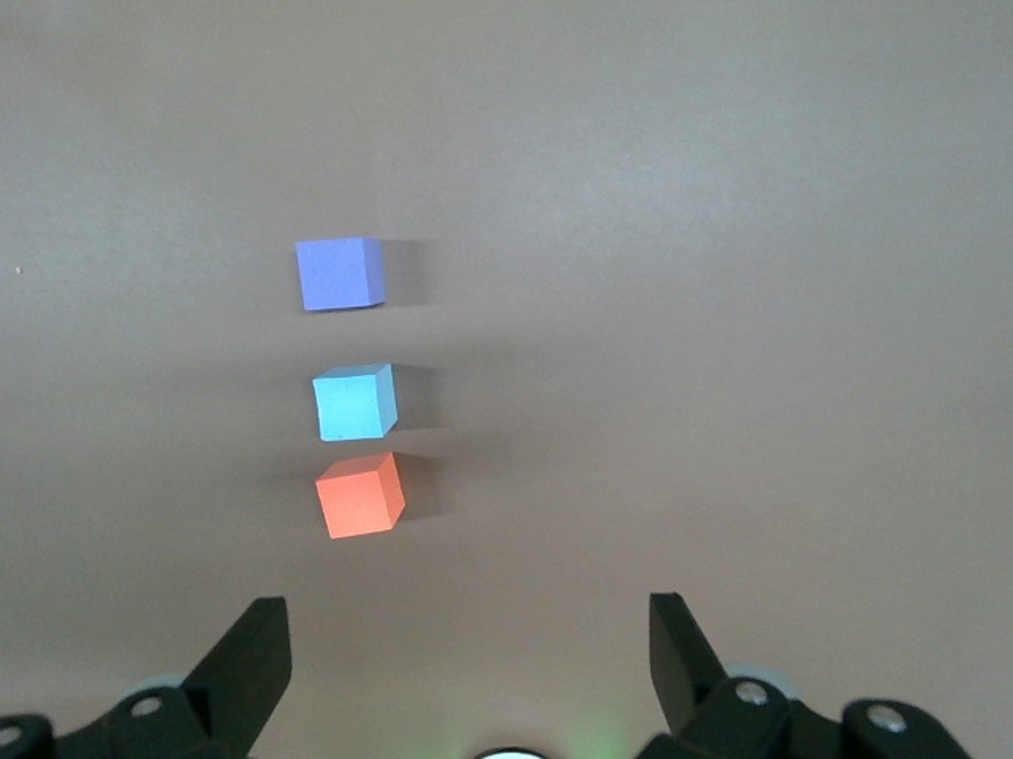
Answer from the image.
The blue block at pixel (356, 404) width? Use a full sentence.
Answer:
The width across the blue block at pixel (356, 404) works out to 2.8 in.
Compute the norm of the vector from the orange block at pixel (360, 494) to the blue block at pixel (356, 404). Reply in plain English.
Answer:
Straight-line distance, the orange block at pixel (360, 494) to the blue block at pixel (356, 404): 3.4 in.
